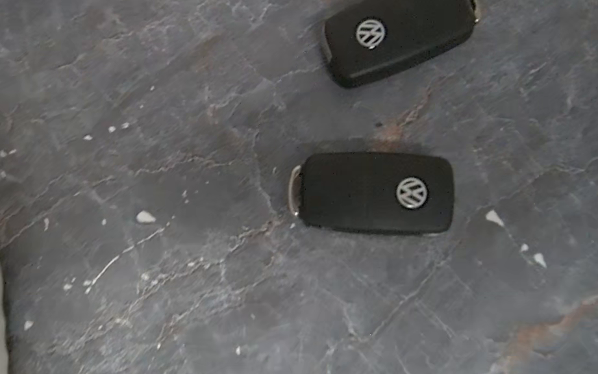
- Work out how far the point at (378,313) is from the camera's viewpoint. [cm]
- It's roughly 20.5 centimetres from the lens.
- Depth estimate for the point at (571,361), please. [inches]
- It's roughly 8.1 inches from the lens.
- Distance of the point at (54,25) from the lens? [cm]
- 22.0 centimetres from the camera.
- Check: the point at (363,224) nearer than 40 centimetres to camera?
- Yep.
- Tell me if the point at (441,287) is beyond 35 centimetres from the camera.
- Nope.
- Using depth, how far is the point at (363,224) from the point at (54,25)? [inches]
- Just about 7.4 inches.
